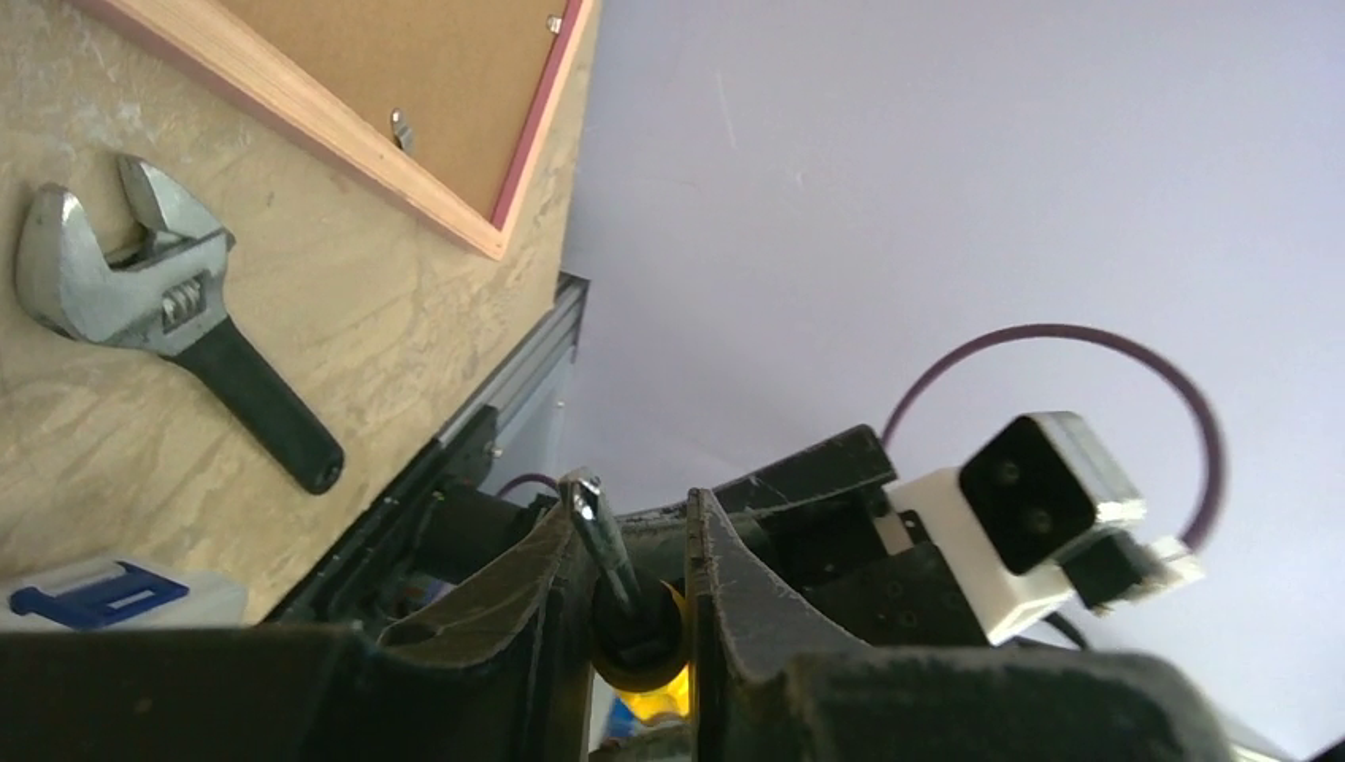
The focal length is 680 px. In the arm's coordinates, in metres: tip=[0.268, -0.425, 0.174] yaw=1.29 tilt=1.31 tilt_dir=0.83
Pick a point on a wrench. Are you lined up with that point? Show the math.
Wrench: at (141, 302)
Where the gripper would land, going straight down: (41, 312)
Gap right in the image ≈ 0.013 m
Gap up in the image ≈ -0.018 m
Image right, in the arm's axes = (cos(yaw), sin(yaw)) = (cos(1.29), sin(1.29)) = (0.277, 0.961)
Image up, in the arm's axes = (-sin(yaw), cos(yaw)) = (-0.961, 0.277)
Move = gap right × image right + gap up × image up = 0.013 × (0.277, 0.961) + (-0.018) × (-0.961, 0.277) = (0.021, 0.008) m
Target = tip + move = (0.268, -0.425) + (0.021, 0.008) = (0.289, -0.417) m
Distance to move = √(0.021² + 0.008²) = 0.022 m
Lined up (within 0.02 m)? 0.022 ≥ 0.02, so no
